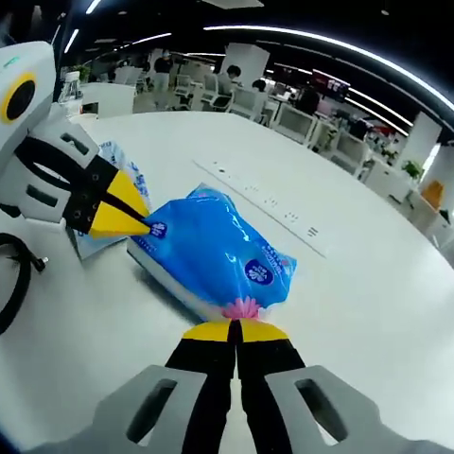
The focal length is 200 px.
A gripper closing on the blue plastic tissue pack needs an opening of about 7.9 cm.
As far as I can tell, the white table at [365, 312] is 20.4 cm from the camera.
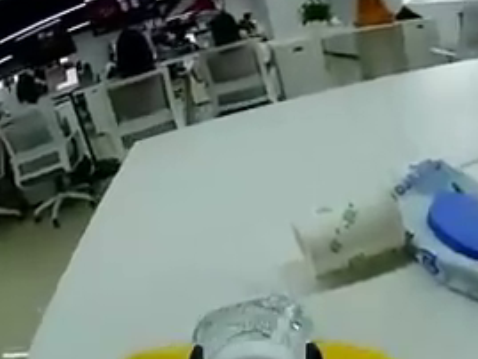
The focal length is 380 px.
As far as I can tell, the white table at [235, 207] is 50.3 cm from the camera.
